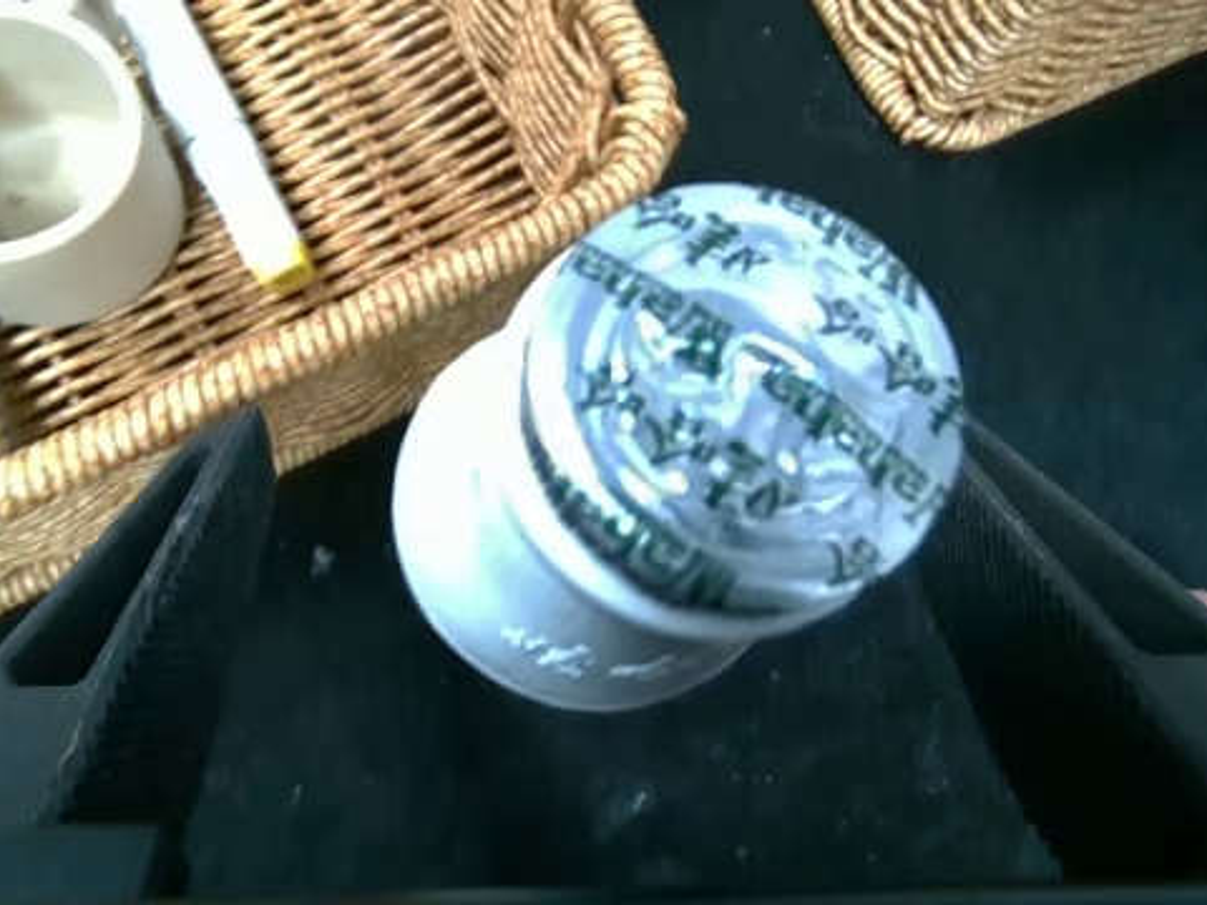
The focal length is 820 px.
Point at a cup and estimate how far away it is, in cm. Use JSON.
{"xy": [26, 197], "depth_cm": 18.4}
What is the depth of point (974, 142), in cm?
22.5
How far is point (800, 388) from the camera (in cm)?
6.5
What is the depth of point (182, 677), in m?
0.086
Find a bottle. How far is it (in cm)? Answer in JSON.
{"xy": [680, 461], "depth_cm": 6.4}
